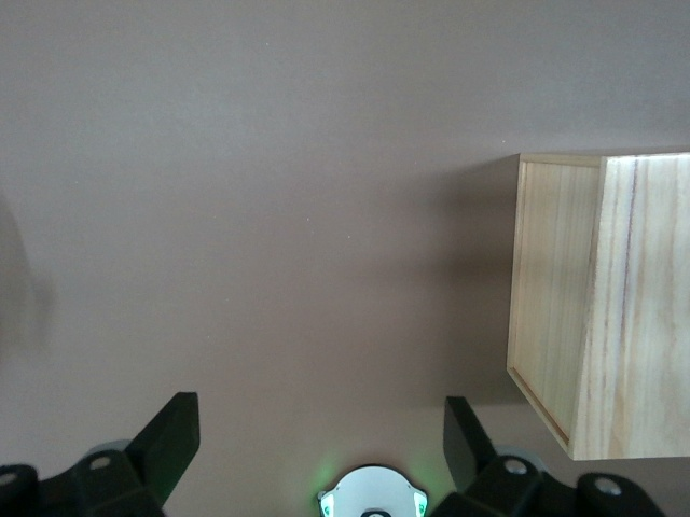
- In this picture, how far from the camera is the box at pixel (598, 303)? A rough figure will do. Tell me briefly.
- 43 cm or so.
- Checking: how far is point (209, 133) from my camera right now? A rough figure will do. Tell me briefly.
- Looks like 59 cm.
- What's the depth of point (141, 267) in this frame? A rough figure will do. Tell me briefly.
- Estimated at 64 cm.
